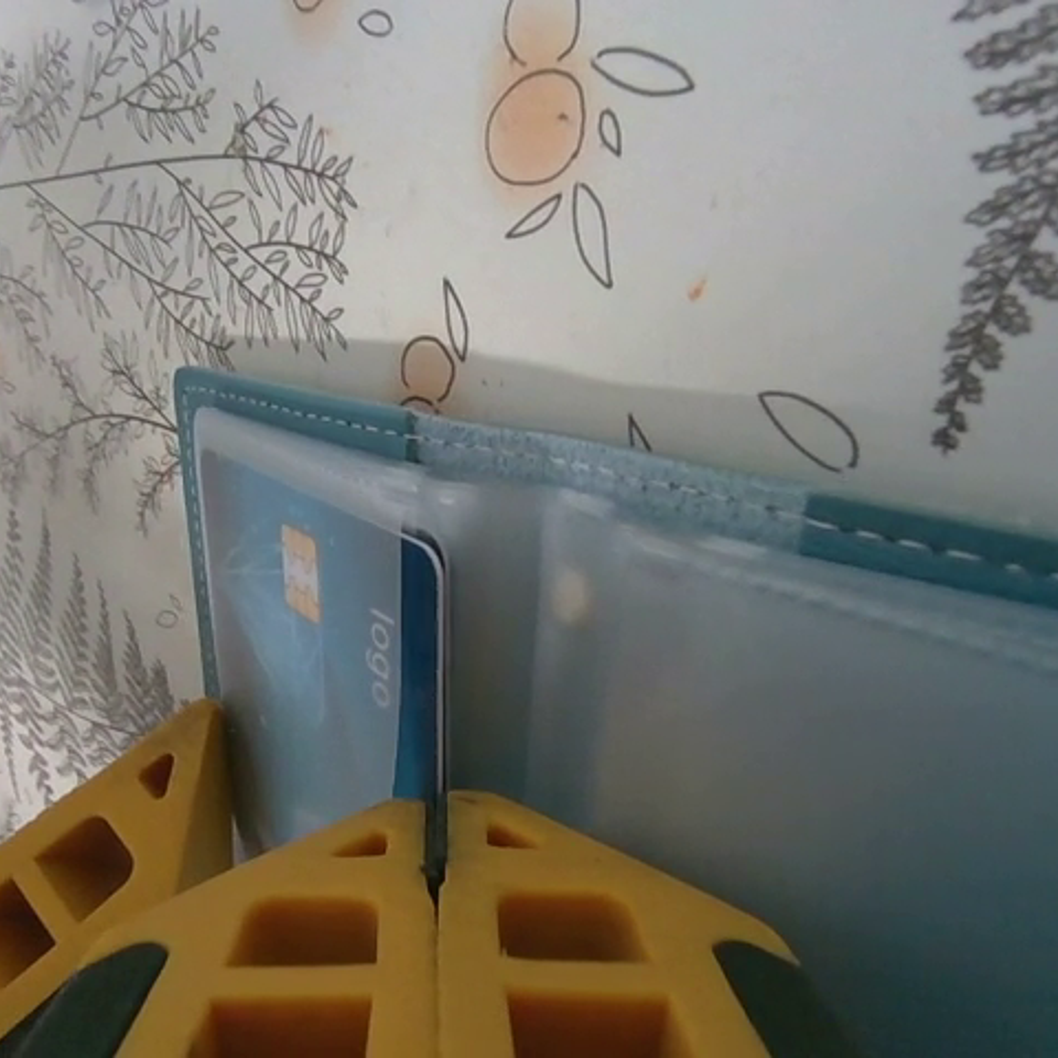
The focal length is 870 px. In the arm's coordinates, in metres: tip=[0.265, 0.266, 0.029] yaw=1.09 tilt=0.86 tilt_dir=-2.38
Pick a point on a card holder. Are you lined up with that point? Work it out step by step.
Card holder: pixel (829, 752)
Where the gripper would land, going straight down: (517, 801)
Offset right in the image ≈ 0.034 m
Offset up in the image ≈ 0.018 m
Image right, in the arm's axes = (cos(yaw), sin(yaw)) = (cos(1.09), sin(1.09)) = (0.462, 0.887)
Image up, in the arm's axes = (-sin(yaw), cos(yaw)) = (-0.887, 0.462)
Move = offset right * image right + offset up * image up = 0.034 * (0.462, 0.887) + 0.018 * (-0.887, 0.462) = (0.000, 0.038) m
New position = tip + move = (0.265, 0.266) + (0.000, 0.038) = (0.265, 0.304) m
Length of the move = sqrt(0.000^2 + 0.038^2) = 0.038 m
Lined up (within 0.02 m)? 0.038 >= 0.02, so no
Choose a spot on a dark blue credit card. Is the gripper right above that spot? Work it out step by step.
Dark blue credit card: pixel (331, 664)
Where the gripper would land, going straight down: (517, 801)
Offset right in the image ≈ -0.027 m
Offset up in the image ≈ 0.012 m
Image right, in the arm's axes = (cos(yaw), sin(yaw)) = (cos(1.09), sin(1.09)) = (0.462, 0.887)
Image up, in the arm's axes = (-sin(yaw), cos(yaw)) = (-0.887, 0.462)
Move = offset right * image right + offset up * image up = -0.027 * (0.462, 0.887) + 0.012 * (-0.887, 0.462) = (-0.023, -0.018) m
New position = tip + move = (0.265, 0.266) + (-0.023, -0.018) = (0.242, 0.248) m
Length of the move = sqrt((-0.023)^2 + (-0.018)^2) = 0.029 m
Lined up (within 0.02 m)? 0.029 >= 0.02, so no
